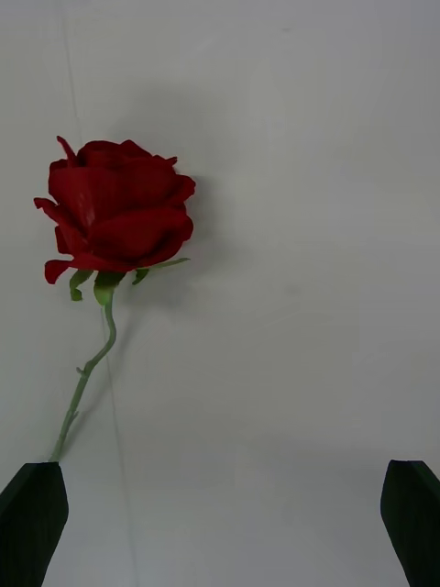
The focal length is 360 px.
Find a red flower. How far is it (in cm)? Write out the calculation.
Position in the image: (126, 206)
Opposite edges: (45, 212), (193, 190)
Apparent size = sqrt((193 - 45)^2 + (212 - 190)^2) = 150 px
Actual size ≈ 7.6 cm
Distance from the camera = focal length * actual size / apparent size = 360 * 7.6 / 150 = 18.2 cm
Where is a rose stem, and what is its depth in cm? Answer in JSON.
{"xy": [71, 415], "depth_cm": 27.9}
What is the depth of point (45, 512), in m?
0.09
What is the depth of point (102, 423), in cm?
27.3
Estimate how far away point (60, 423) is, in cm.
28.4
